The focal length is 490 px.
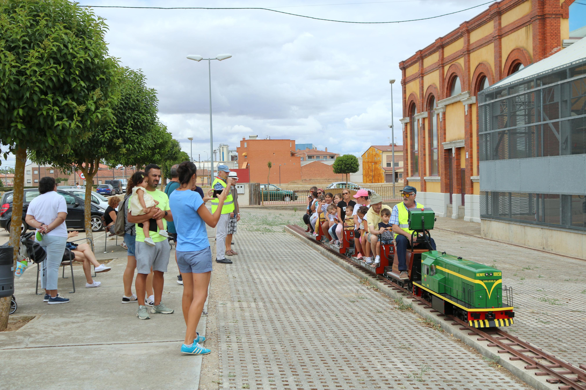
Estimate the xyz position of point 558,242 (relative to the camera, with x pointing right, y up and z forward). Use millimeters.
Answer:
(7028, -1248, 12945)

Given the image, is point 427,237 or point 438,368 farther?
point 427,237

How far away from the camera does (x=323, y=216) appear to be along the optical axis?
14180mm

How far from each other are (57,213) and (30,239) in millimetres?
552

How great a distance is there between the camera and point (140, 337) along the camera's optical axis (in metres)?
5.43

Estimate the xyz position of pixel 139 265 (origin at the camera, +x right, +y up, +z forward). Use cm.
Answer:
(-194, -89, 620)

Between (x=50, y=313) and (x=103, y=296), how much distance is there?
106 cm

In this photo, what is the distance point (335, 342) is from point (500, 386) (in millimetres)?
1793

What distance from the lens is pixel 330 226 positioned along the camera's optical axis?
44.0ft

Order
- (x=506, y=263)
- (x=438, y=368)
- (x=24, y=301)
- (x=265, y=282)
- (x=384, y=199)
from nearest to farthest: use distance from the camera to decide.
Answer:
(x=438, y=368), (x=24, y=301), (x=265, y=282), (x=506, y=263), (x=384, y=199)

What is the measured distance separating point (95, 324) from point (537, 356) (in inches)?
197

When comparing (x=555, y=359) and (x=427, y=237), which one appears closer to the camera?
(x=555, y=359)

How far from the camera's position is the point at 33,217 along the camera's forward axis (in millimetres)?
6953

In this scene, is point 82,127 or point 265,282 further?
point 265,282

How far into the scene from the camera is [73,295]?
7562 millimetres

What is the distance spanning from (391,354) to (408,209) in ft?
11.1

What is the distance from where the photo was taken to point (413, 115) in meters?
29.7

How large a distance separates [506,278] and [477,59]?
14591 millimetres

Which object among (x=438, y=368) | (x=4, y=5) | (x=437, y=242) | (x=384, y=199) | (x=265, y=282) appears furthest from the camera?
(x=384, y=199)

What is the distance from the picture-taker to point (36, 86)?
582 centimetres

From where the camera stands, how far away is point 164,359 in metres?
4.70

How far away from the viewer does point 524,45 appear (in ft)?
58.2

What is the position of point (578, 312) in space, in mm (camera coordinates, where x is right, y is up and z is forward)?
(4098, -1684, 7027)
